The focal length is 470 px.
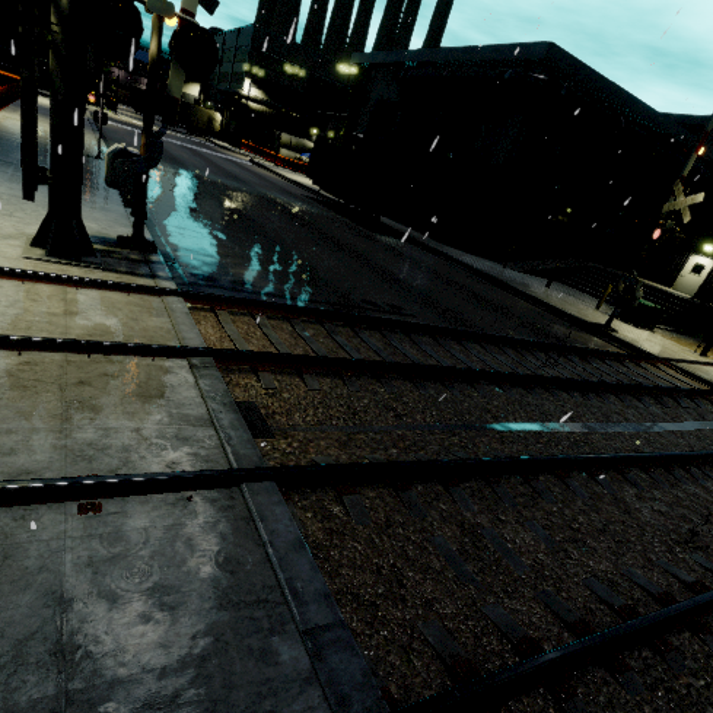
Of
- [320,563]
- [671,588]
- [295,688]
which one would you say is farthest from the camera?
[671,588]

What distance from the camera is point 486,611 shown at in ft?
11.5

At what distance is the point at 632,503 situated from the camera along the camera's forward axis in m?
6.05

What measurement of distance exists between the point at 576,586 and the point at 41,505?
4.44 m

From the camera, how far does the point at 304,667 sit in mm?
2542

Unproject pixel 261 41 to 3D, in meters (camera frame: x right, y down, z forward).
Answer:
(-13.14, -42.55, 67.61)

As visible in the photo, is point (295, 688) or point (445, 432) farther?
point (445, 432)

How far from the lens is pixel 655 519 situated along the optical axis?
5852 mm

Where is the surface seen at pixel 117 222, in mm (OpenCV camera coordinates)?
(-5353, -2943, 10514)

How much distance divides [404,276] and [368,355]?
930 centimetres

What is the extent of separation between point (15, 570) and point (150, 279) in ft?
19.7

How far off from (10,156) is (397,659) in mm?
16697

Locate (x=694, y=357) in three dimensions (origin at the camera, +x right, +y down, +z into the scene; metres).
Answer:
(12.70, 0.16, 18.22)

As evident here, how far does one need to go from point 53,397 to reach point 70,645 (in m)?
2.52

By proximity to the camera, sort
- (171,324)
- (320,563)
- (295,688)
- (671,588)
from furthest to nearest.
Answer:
1. (171,324)
2. (671,588)
3. (320,563)
4. (295,688)

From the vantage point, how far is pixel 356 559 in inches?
142

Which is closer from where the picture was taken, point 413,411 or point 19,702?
point 19,702

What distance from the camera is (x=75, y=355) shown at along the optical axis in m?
4.89

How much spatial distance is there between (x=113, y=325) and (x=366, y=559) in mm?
4312

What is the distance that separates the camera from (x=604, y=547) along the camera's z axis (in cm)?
490

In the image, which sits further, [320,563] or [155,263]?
[155,263]

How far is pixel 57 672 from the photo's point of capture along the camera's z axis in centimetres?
212

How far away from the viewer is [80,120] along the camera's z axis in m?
6.82
